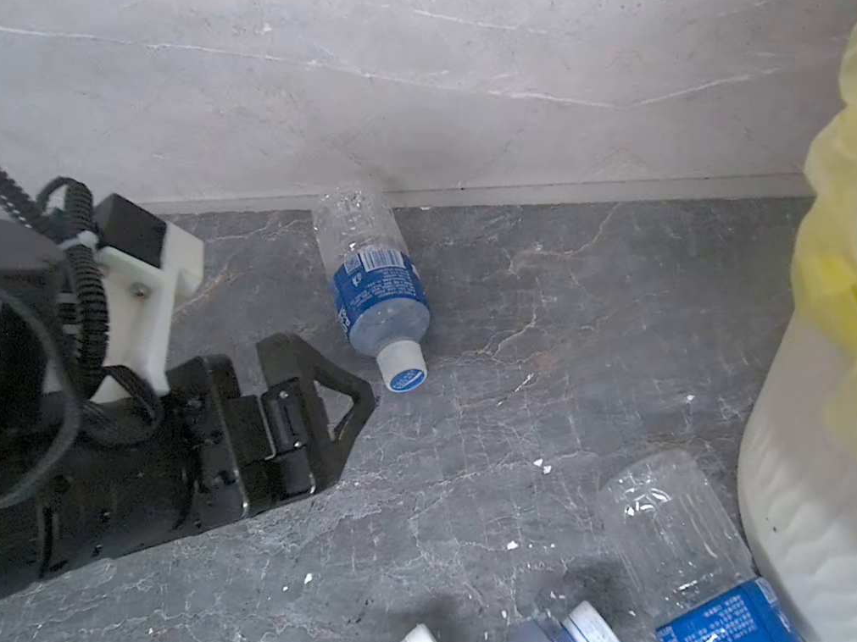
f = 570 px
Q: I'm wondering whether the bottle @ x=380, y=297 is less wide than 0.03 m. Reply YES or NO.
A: NO.
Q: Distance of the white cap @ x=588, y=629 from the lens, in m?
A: 0.300
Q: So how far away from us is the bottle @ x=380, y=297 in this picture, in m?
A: 0.386
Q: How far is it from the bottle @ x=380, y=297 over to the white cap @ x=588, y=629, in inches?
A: 9.1
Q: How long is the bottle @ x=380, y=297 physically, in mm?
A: 157
